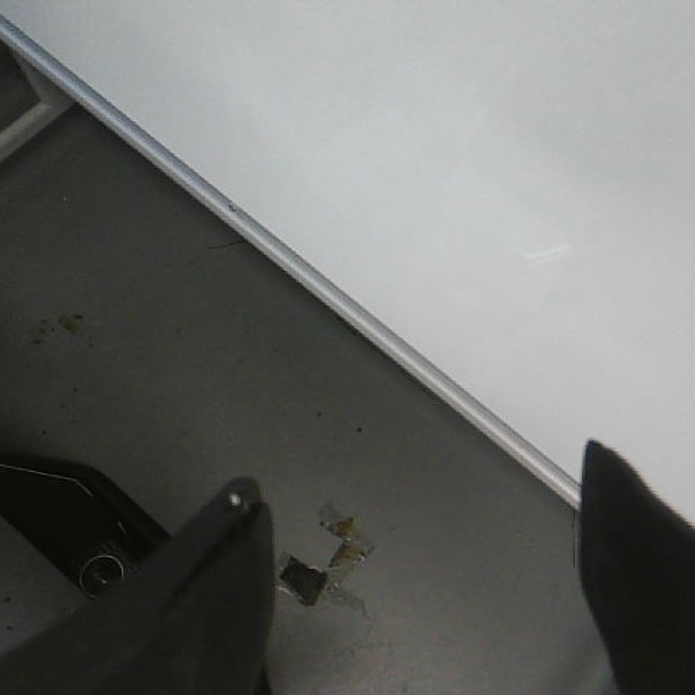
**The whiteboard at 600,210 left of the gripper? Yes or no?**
no

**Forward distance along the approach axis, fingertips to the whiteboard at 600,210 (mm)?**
about 255 mm

